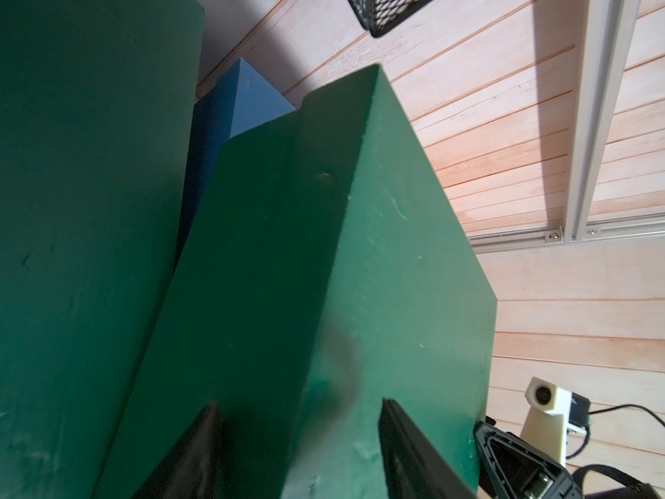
How far from the camera would you say the blue shoebox located at (252, 104) is, in metres? Round it. Tell me briefly.

Roughly 0.26 m.

Looking at this photo, what's the depth of the surface at (164, 415), in metres? Round it. Tell me briefly.

Estimated at 0.10 m.

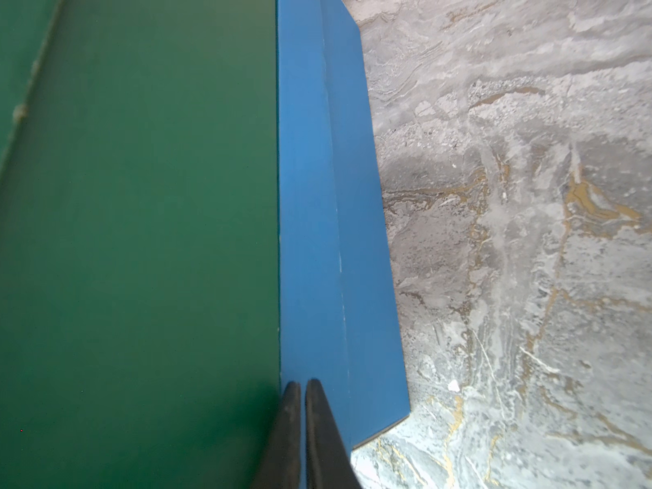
How far from the camera would you say the green box located at (141, 212) is, in metres? Round it. Tell me briefly.

Roughly 0.07 m.

Looking at this photo, what's the depth of the blue box located at (323, 212), in metres? Round it. Tell me briefly.

Estimated at 0.14 m.

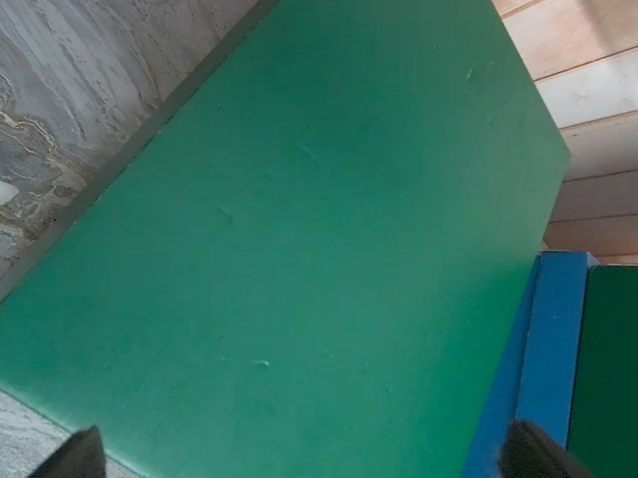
How far from the camera would you say the unstacked green shoebox located at (299, 234) is, in metres? Round it. Tell me briefly.

Roughly 0.20 m.

Looking at this photo, what's the depth of the surface at (458, 405), in metres? Round it. Tell me briefly.

Estimated at 0.27 m.

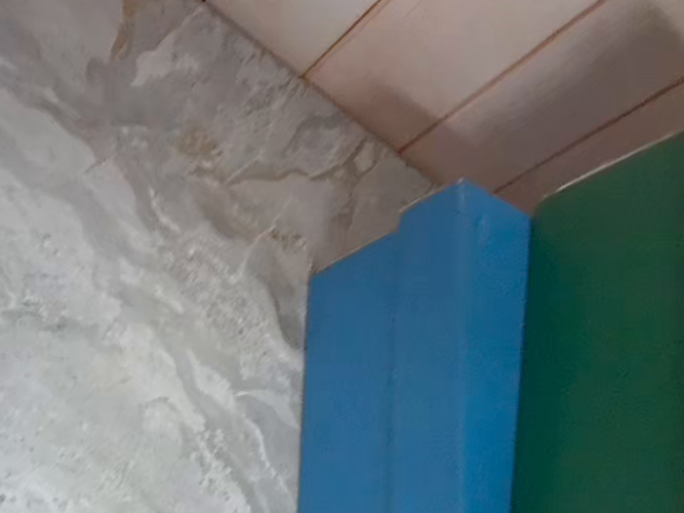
How far from the camera would you say the surface at (559, 380) is, in metres? Round it. Tell me briefly.

Roughly 0.26 m.

Looking at this photo, what's the depth of the surface at (162, 475), in metres? Round it. Tell me briefly.

Estimated at 0.30 m.

